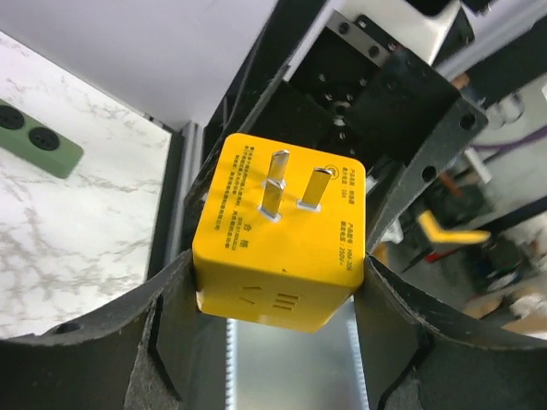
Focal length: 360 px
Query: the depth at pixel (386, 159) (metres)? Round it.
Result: 0.20 m, roughly.
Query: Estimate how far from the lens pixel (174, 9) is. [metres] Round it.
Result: That's 0.61 m.
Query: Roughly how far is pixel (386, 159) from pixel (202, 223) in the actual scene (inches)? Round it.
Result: The distance is about 5 in.
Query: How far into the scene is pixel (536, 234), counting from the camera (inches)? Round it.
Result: Depth: 147 in.
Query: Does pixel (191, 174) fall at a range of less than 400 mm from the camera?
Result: No.
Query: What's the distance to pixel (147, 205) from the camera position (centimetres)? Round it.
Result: Close to 59 cm.
